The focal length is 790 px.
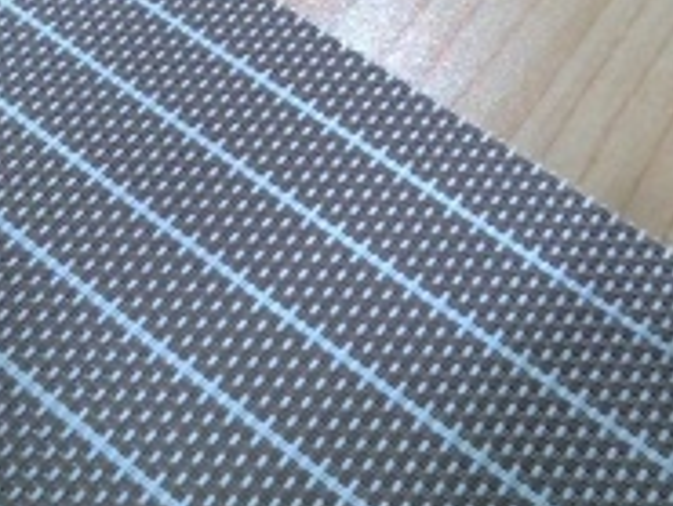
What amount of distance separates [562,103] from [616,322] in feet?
0.105

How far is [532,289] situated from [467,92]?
0.030 meters

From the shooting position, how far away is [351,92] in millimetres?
111

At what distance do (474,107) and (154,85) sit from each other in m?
0.045

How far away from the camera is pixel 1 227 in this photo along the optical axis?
0.097 meters

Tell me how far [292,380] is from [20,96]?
0.177 feet

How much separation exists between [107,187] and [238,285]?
0.072 feet

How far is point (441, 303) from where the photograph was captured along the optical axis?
0.330 ft

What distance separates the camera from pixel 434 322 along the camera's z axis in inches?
3.92

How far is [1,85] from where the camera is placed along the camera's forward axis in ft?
0.344

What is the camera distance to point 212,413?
3.62 inches

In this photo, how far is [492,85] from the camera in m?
0.114

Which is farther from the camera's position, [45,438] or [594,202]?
[594,202]

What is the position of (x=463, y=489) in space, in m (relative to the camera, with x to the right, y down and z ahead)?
(0.014, 0.027, 0.092)

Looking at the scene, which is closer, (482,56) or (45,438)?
(45,438)

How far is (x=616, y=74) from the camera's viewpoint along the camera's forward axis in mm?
117

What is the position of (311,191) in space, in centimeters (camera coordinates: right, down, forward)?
(-0.4, -0.8, 10.4)

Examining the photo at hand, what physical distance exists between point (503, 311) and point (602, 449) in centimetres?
1.9

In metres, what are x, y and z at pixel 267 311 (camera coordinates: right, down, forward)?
(-0.009, 0.007, 0.097)

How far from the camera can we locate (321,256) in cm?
10.1

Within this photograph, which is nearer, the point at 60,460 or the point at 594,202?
the point at 60,460
